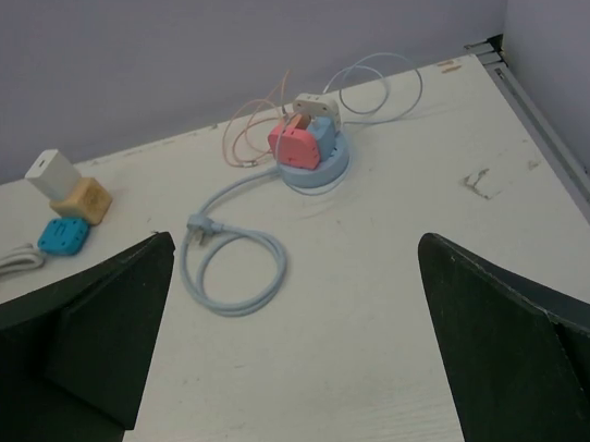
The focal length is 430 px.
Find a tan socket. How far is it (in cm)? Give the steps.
Pixel: (88, 201)
Edges: (71, 215), (100, 186)
Size in the image = √((100 - 71)² + (215 - 186)²) = 41 px
Physical size ≈ 6.0 cm
Distance from the camera = focal length · physical size / size in the image = 430 · 6.0 / 41 = 62.9 cm
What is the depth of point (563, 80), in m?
0.554
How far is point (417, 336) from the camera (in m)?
0.427
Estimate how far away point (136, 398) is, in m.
0.117
